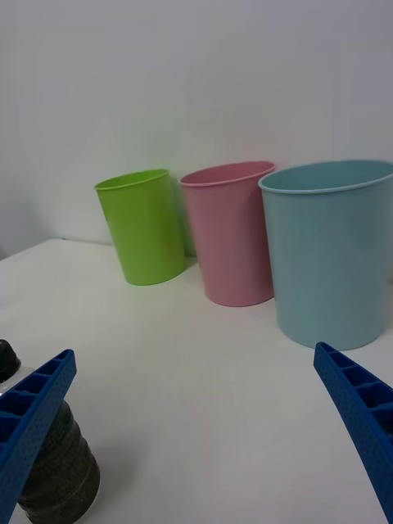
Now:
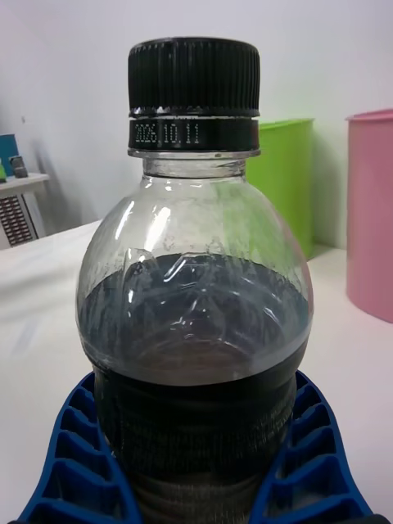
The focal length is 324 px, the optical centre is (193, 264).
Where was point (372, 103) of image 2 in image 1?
[204, 160]
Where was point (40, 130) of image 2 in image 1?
out of view
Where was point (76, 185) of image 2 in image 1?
out of view
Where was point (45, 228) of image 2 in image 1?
out of view
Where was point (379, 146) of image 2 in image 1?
[195, 201]
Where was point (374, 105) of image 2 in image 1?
[206, 161]
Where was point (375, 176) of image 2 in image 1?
[198, 218]
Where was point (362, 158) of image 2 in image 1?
[189, 207]
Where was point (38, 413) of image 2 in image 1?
out of view
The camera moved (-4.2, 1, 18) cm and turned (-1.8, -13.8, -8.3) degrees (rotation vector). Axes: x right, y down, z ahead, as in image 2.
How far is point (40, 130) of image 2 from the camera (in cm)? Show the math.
In image 1: out of view, so can't triangulate
Depth ~ 183.6 cm
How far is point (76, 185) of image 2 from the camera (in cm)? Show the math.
In image 1: out of view, so can't triangulate
Depth ~ 169.3 cm
